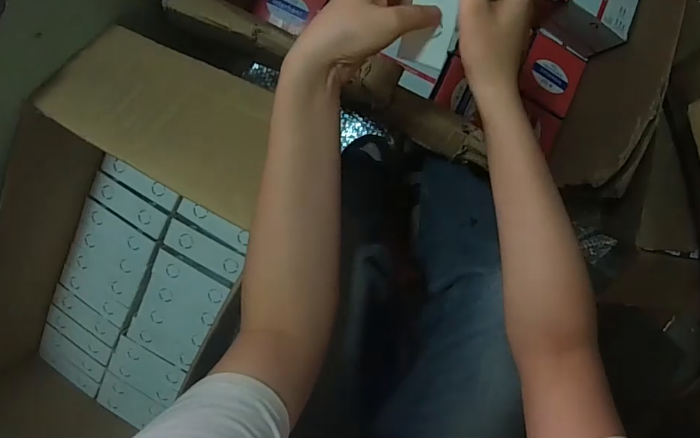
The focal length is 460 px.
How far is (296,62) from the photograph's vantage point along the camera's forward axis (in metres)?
0.31

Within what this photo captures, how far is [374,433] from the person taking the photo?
51.5 centimetres

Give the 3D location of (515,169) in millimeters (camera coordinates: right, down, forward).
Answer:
(128, -34, 341)

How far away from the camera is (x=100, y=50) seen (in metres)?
0.42

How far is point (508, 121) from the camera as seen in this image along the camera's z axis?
1.092 feet

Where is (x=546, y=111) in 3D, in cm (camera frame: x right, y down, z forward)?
(37.4, -18.4, 79.7)

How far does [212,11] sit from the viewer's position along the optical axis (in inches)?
19.13

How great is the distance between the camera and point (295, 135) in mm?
327

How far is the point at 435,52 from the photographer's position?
1.215ft

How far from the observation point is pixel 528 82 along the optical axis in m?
0.77

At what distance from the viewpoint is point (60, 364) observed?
2.126 ft

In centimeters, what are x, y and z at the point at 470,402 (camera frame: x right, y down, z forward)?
(12.1, 17.9, 41.5)
